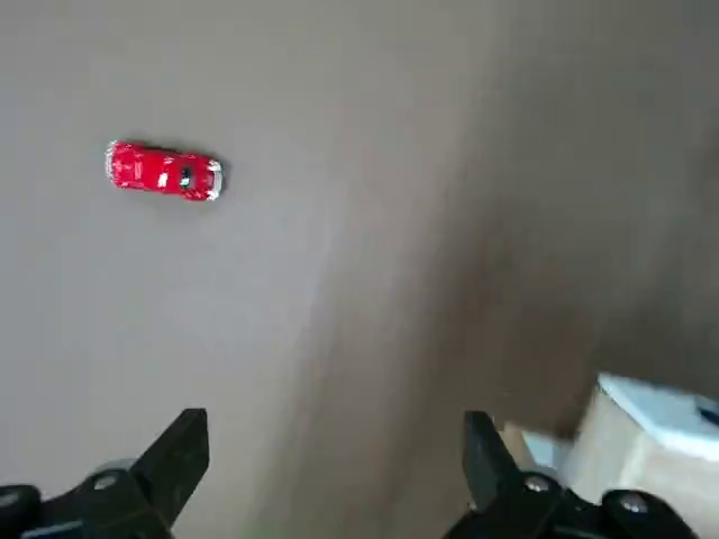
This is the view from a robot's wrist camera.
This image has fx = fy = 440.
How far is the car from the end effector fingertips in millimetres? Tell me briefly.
The gap from the gripper tips to the car is around 333 mm.
